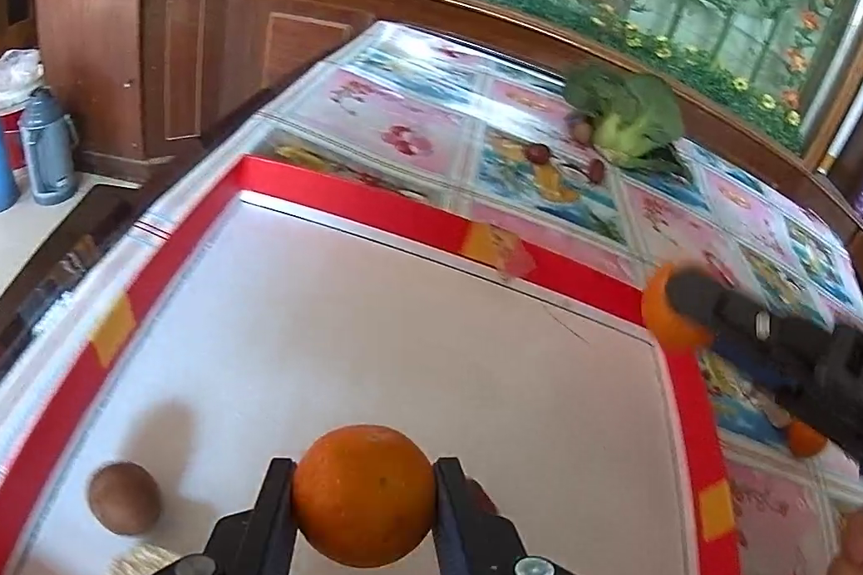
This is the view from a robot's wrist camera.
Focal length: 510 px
object width the orange at pixel [364, 489]: 3.0 centimeters
proximity winner the brown round fruit at pixel [124, 497] vs the orange at pixel [364, 489]: the orange
